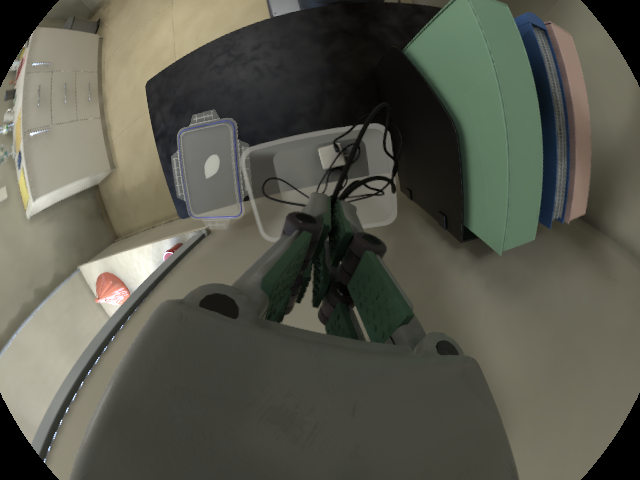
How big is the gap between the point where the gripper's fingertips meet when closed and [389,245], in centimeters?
27.9

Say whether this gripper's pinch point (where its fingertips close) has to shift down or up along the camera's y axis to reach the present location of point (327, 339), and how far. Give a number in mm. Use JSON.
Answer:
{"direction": "down", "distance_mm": 20}

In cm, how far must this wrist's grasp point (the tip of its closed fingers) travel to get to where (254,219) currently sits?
63.2

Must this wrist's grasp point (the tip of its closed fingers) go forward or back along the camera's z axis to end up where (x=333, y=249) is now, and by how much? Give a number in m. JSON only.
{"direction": "back", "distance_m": 0.025}

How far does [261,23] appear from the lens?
277 mm

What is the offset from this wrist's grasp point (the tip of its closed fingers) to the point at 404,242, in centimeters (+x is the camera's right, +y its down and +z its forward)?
(15.6, 0.2, 24.6)

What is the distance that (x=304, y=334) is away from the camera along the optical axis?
0.043 metres

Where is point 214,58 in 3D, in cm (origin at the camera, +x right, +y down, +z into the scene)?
(-23.5, -40.5, 31.2)

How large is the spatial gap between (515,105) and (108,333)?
2.161ft

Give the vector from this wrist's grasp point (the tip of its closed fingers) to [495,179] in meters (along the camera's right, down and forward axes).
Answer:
(0.151, -0.054, 0.006)

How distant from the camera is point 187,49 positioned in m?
0.745

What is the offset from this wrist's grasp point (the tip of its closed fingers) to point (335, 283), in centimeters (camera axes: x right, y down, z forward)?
(0.7, 2.0, -2.3)

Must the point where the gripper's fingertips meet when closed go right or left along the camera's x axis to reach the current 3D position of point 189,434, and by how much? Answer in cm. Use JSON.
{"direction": "left", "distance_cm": 1.7}

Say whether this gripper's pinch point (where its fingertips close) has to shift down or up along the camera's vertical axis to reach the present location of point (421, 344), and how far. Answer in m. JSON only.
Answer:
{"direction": "down", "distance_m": 0.025}

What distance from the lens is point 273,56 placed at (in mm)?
319

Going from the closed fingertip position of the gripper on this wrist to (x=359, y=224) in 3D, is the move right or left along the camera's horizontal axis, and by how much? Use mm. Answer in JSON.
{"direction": "right", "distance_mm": 19}

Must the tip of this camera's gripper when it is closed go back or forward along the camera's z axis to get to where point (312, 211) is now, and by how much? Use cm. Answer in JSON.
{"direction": "back", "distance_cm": 2.9}

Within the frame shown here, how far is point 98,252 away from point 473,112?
228.4 cm

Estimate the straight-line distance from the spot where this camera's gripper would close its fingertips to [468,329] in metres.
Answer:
0.195

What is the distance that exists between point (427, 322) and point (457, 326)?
3.6 centimetres
